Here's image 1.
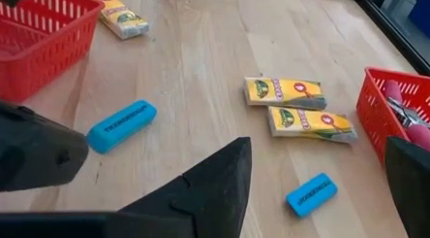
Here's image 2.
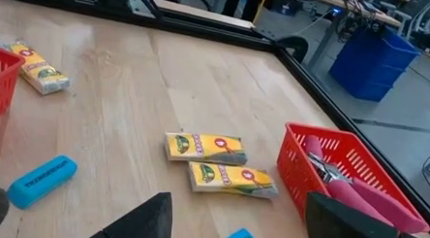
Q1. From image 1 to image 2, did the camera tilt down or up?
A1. up

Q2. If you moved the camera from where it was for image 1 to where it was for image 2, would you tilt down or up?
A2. up

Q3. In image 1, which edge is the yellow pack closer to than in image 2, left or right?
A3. right

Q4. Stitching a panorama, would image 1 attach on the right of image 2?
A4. no

